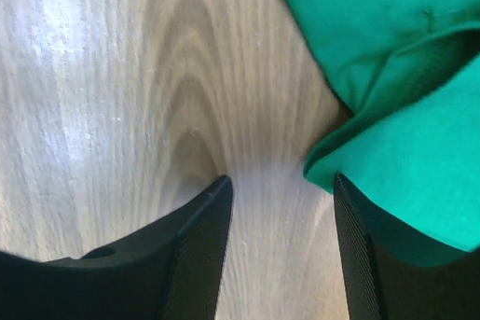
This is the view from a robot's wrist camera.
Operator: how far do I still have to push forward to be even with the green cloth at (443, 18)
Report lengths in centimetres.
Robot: about 4.0 cm
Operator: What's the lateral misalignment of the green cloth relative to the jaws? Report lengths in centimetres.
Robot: right by 6.2 cm
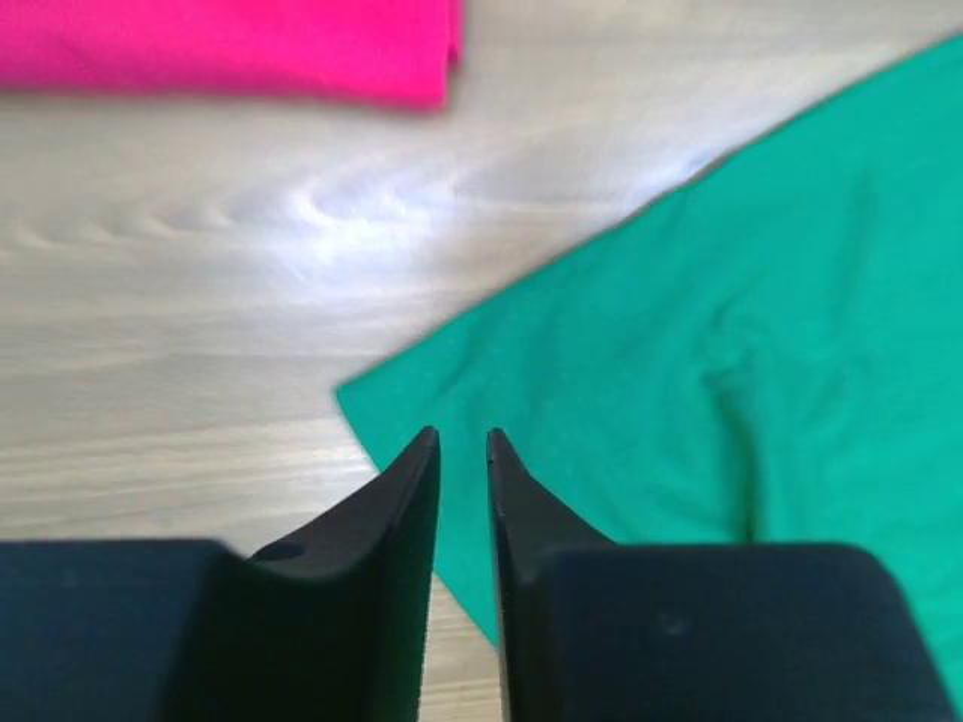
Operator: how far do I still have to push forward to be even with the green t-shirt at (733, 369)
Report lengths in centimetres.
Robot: about 7.8 cm
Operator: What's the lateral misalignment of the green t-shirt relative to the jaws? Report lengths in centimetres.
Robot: right by 11.2 cm
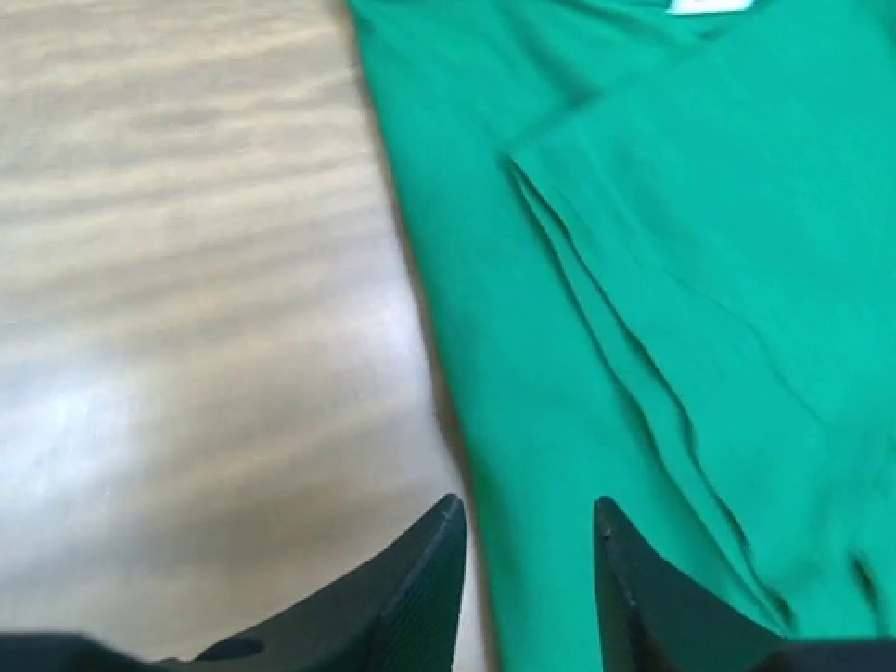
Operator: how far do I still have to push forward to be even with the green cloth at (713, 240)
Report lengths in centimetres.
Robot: about 10.5 cm
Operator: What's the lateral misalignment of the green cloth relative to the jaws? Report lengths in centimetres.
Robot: right by 5.5 cm
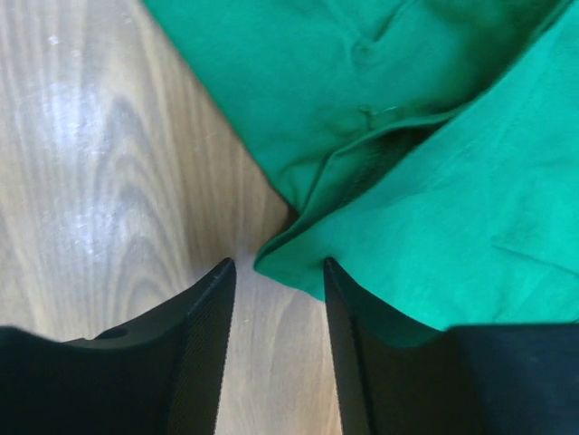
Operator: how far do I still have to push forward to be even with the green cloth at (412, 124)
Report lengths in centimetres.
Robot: about 2.2 cm
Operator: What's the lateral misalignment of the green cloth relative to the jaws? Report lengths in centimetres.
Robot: right by 4.8 cm
